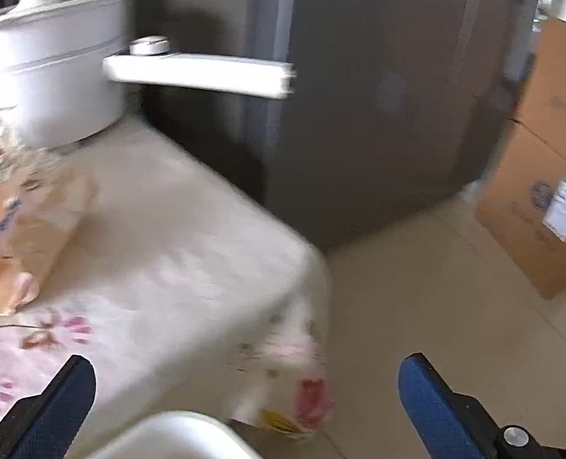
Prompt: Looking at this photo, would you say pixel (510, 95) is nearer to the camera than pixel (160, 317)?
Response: No.

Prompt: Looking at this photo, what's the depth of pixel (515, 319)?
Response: Depth: 68.7 centimetres.

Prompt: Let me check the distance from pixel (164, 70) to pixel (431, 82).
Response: I get 45.8 centimetres.

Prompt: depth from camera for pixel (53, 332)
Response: It's 20.4 centimetres away.

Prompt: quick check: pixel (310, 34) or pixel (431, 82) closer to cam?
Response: Closer: pixel (310, 34)

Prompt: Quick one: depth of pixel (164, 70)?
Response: Somewhere near 35.9 centimetres.

